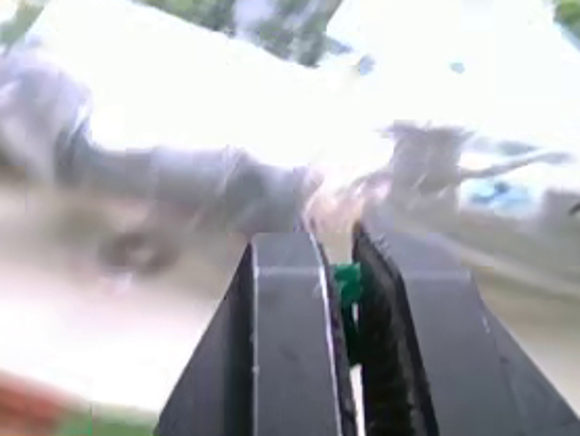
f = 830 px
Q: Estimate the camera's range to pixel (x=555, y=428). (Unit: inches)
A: 2.7 in
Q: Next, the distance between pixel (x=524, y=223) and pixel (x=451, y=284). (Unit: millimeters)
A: 322 mm
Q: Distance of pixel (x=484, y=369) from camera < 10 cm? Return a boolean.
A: true
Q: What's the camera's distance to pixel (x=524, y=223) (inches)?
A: 15.4 in
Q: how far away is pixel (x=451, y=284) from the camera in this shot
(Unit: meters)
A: 0.082 m
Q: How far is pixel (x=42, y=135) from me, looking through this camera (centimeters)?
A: 48.4 cm
